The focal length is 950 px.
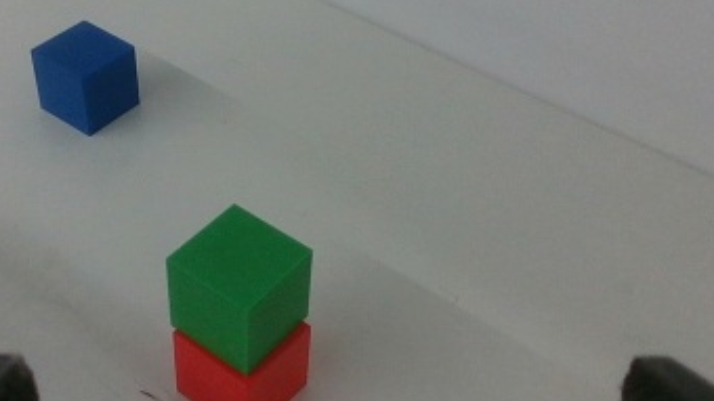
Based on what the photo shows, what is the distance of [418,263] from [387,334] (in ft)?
0.192

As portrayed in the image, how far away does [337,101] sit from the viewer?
2.289ft

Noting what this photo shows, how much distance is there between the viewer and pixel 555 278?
596 millimetres

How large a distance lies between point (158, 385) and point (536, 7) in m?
0.369

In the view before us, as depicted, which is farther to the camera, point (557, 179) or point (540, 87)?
point (540, 87)

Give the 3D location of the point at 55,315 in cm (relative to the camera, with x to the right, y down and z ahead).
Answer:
(-17.5, 6.7, 54.4)

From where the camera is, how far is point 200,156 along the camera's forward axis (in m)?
0.644

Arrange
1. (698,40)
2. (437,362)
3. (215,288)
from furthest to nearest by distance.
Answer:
(698,40)
(437,362)
(215,288)

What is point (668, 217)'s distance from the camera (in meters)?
0.644

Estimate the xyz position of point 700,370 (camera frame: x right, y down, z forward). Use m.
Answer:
(0.194, 0.096, 0.563)

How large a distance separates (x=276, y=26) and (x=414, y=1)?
11.2 cm

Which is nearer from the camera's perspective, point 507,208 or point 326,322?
point 326,322

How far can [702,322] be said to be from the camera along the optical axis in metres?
0.587

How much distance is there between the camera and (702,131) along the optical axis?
2.159 feet

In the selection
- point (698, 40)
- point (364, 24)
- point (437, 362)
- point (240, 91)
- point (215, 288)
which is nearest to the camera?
point (215, 288)

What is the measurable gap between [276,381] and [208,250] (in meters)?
0.086

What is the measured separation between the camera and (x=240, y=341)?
1.457 feet

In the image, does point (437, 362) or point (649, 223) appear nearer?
point (437, 362)

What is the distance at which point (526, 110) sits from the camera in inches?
27.83

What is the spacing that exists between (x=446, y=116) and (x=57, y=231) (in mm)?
287

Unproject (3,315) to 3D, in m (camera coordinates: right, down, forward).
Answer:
(-0.205, 0.067, 0.541)

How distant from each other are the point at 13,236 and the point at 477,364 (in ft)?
0.962

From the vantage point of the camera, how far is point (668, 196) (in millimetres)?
656
